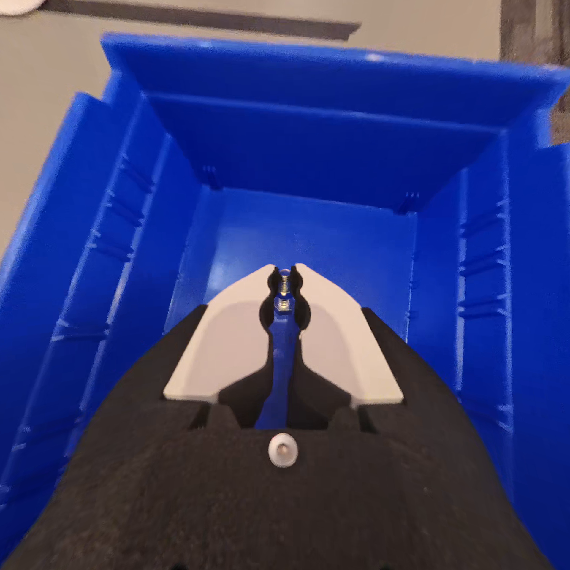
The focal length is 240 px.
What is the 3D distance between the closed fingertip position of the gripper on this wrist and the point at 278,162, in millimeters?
84

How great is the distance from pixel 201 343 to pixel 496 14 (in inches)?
15.94

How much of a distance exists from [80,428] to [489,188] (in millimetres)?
253

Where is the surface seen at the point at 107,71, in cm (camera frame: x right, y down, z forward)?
(-18.2, -21.8, 24.5)

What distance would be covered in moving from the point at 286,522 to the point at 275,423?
142 mm

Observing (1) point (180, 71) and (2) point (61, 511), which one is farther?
(1) point (180, 71)

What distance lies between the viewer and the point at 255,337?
81mm

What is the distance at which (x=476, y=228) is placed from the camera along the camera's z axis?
130 mm

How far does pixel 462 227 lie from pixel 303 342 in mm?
127

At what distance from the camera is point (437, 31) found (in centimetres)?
23.7

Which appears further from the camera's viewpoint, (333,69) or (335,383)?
(333,69)

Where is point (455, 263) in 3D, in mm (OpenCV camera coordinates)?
(101, -13, 141)

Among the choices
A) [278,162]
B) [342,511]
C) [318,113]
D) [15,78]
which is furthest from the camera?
[15,78]

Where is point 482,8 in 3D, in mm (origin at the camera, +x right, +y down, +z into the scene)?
(198, -277, 240)

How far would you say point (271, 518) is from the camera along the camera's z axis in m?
0.041

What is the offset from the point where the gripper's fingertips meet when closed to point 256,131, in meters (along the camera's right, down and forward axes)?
(-0.018, -0.088, 0.007)

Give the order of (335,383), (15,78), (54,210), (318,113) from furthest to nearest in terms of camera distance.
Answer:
(15,78)
(318,113)
(54,210)
(335,383)

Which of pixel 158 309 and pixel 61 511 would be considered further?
pixel 158 309

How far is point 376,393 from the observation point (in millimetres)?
65

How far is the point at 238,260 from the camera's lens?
0.195 m

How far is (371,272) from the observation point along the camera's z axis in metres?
0.188

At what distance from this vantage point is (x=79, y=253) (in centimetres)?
11.8

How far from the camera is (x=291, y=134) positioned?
148 mm

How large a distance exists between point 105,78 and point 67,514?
1.157 feet

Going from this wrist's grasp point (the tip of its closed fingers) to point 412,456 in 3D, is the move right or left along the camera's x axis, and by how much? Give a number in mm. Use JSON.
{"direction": "right", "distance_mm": 26}

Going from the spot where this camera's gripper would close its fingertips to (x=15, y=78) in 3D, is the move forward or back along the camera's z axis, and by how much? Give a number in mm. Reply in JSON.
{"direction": "forward", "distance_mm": 105}

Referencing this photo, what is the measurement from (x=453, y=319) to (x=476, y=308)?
0.051 ft
